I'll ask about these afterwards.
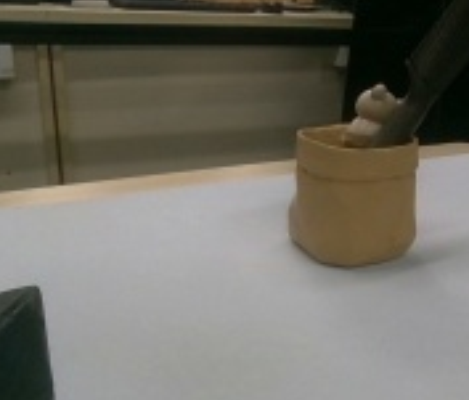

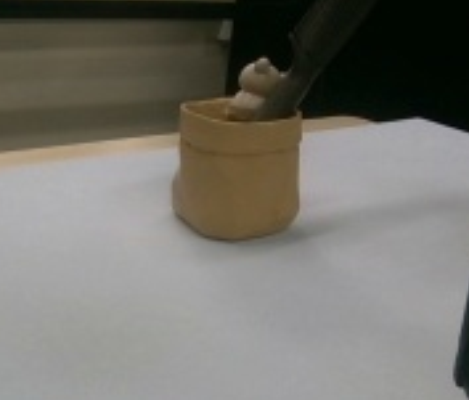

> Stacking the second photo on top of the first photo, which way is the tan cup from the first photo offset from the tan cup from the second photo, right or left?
right
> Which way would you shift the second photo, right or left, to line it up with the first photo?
right
